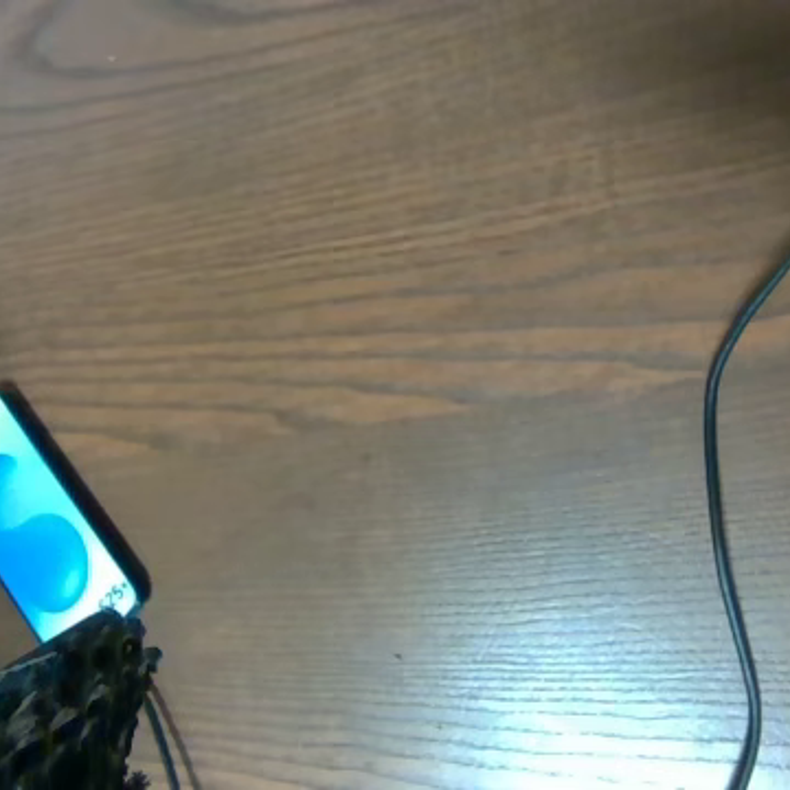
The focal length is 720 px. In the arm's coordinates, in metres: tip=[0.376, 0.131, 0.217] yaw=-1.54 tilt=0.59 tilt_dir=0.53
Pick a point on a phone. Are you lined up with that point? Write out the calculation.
Phone: pixel (66, 567)
Where the gripper would land: (626, 517)
Gap right in the picture ≈ -0.297 m
Gap up in the picture ≈ -0.038 m
Picture right, in the arm's axes = (cos(yaw), sin(yaw)) = (cos(-1.54), sin(-1.54)) = (0.031, -1.000)
Picture up, in the arm's axes = (-sin(yaw), cos(yaw)) = (1.000, 0.031)
Move = gap right · picture right + gap up · picture up = -0.297 · (0.031, -1.000) + (-0.038) · (1.000, 0.031) = (-0.047, 0.296) m
Target = tip + move = (0.376, 0.131) + (-0.047, 0.296) = (0.329, 0.427) m
Length of the move = √((-0.047)² + 0.296²) = 0.300 m
Lined up (within 0.02 m)? 0.300 ≥ 0.02, so no
